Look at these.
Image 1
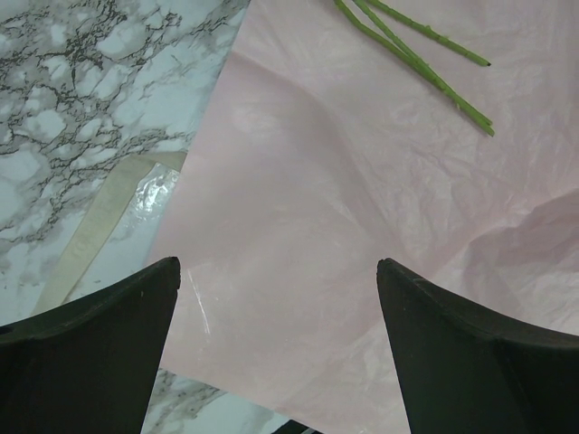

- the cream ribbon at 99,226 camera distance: 307 millimeters
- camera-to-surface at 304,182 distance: 314 millimeters
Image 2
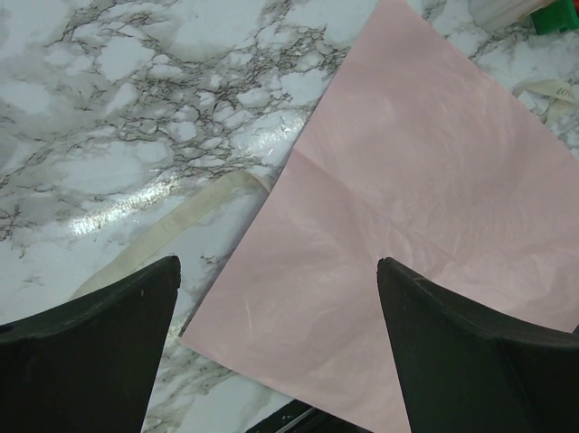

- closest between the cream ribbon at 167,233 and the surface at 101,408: The surface at 101,408
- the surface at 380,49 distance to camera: 480 millimeters
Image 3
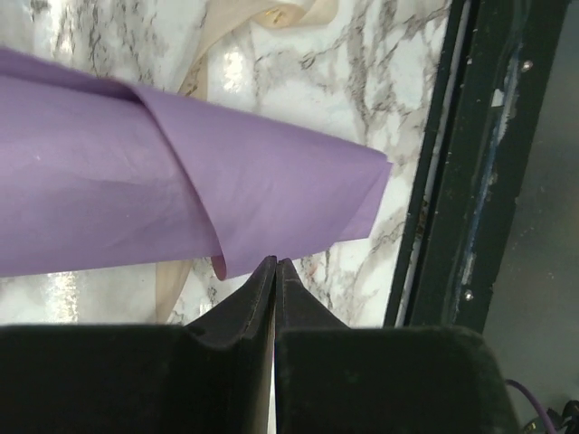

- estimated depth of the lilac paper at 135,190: 155 millimeters
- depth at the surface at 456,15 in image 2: 522 millimeters
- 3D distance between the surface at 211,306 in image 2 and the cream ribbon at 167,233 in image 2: 98 millimeters
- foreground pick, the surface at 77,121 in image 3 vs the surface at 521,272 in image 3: The surface at 77,121 in image 3
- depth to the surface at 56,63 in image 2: 357 millimeters
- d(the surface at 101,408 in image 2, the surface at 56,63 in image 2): 389 millimeters
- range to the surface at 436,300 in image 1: 96 millimeters
